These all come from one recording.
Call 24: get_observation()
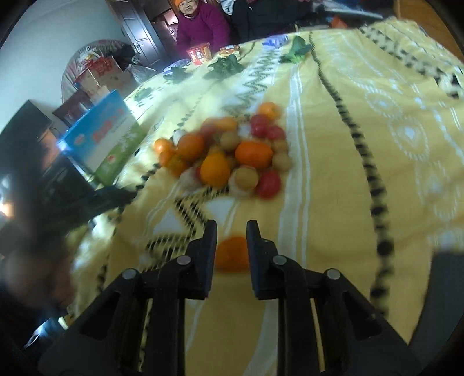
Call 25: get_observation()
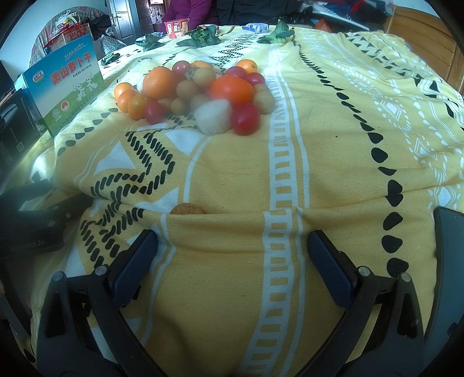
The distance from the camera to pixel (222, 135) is 0.154 m.
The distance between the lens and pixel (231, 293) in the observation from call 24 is 0.131 m.
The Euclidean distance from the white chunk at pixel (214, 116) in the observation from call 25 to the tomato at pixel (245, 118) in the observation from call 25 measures 0.028 m.
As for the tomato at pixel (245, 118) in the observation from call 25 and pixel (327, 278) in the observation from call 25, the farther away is the tomato at pixel (245, 118) in the observation from call 25.
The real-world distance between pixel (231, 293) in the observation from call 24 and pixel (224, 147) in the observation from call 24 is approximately 0.168 m.
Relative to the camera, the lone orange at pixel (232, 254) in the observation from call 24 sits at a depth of 0.140 m.
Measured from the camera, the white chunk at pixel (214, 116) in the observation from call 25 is 0.149 m away.
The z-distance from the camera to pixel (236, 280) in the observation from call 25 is 0.077 m.
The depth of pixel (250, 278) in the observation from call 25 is 0.077 m.
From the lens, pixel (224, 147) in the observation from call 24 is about 0.222 m away.
